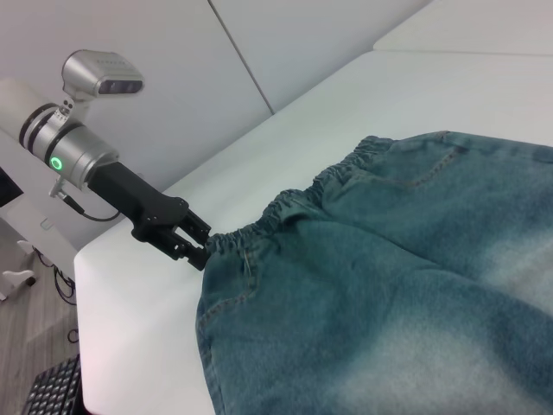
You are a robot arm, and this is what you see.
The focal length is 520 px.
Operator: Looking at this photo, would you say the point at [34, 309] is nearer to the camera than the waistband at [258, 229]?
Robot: no
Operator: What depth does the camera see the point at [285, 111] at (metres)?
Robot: 0.873 metres
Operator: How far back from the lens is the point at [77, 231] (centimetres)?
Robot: 84.4 centimetres
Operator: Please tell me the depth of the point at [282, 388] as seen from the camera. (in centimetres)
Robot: 35.9 centimetres
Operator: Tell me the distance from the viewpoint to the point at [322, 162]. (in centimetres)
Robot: 63.9 centimetres
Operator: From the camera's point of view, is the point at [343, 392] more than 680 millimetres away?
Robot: no
